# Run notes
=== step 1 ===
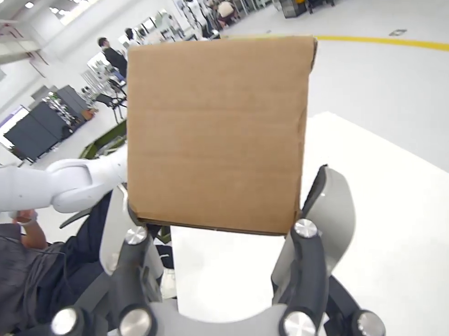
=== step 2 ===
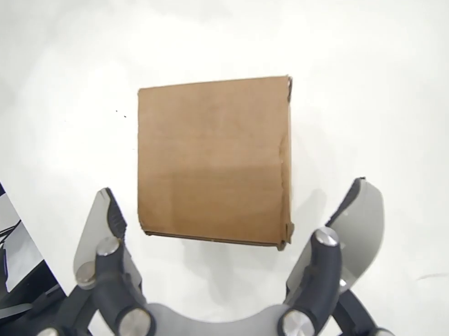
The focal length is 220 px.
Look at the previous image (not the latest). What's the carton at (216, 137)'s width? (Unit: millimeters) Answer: 78 mm.
